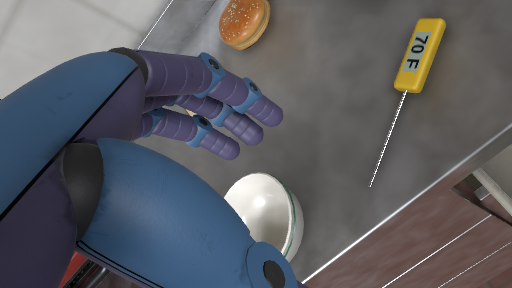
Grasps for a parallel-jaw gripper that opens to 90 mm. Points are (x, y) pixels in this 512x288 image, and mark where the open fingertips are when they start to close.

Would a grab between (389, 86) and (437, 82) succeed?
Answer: Yes

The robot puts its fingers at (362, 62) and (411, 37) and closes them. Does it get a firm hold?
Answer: No

